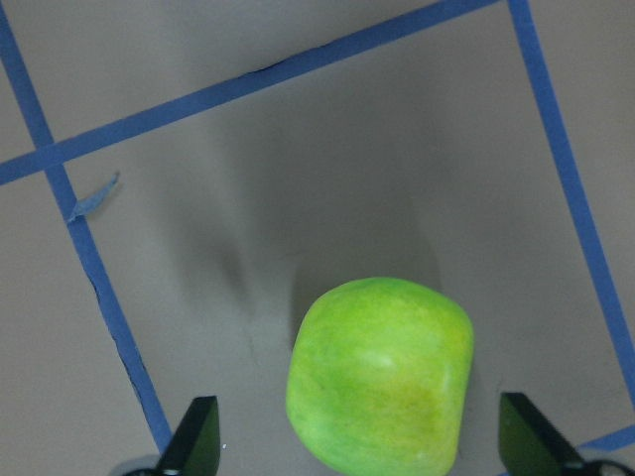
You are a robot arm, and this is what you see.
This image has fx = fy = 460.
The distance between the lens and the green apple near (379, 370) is 0.17 m.
